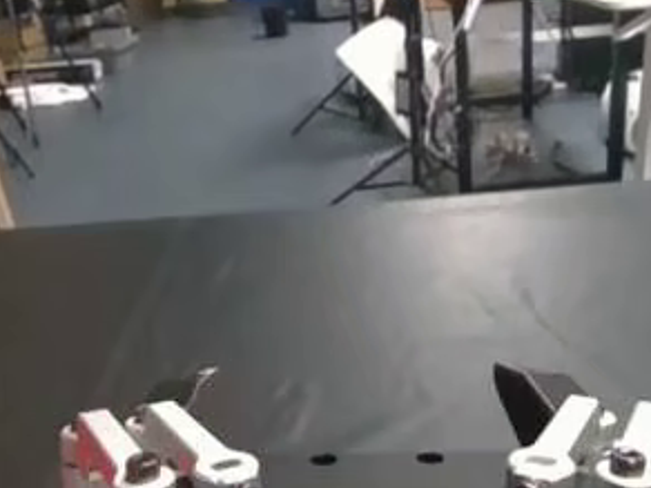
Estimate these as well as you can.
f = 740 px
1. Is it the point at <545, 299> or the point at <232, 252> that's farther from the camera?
The point at <232, 252>
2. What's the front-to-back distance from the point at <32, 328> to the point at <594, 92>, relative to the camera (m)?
Roughly 2.988 m
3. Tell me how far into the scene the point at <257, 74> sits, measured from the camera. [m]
Roughly 4.580 m
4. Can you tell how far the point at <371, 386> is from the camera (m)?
Roughly 0.420 m
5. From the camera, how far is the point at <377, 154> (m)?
Roughly 3.075 m
